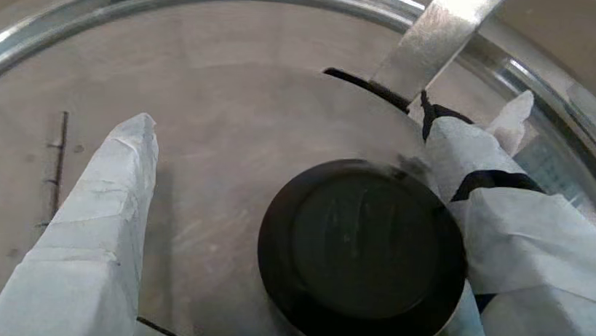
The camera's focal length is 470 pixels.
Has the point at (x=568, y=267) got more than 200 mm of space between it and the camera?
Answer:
no
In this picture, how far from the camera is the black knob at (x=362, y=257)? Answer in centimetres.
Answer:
11.2 cm, roughly.
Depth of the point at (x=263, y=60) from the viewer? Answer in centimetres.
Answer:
It's 16.7 cm away.
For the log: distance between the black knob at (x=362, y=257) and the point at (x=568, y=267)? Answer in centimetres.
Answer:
Straight line: 4.4 cm.
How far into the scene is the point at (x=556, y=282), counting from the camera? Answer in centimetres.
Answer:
7.6 cm from the camera.
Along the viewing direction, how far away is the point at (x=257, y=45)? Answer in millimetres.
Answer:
170 mm or so.
